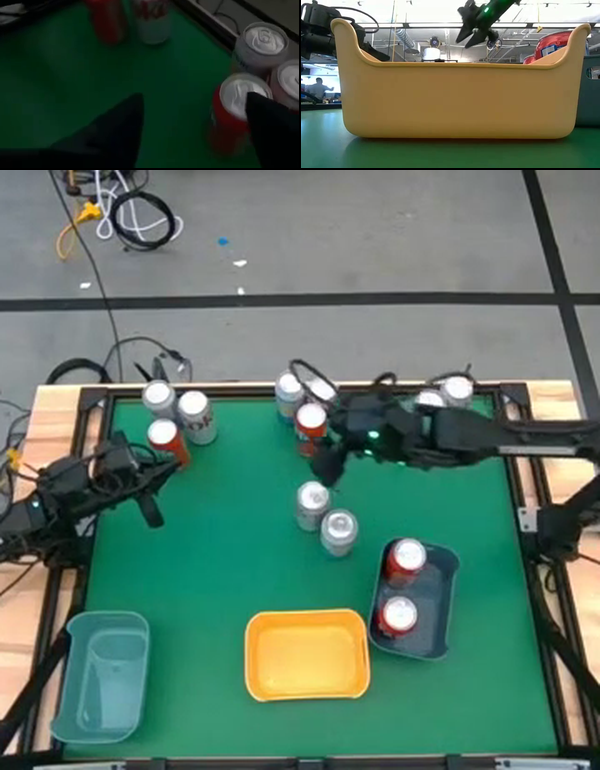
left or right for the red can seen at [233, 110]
Right
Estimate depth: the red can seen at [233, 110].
Approximately 23.1 cm
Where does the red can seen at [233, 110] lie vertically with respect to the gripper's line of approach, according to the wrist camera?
Down 7.1 cm
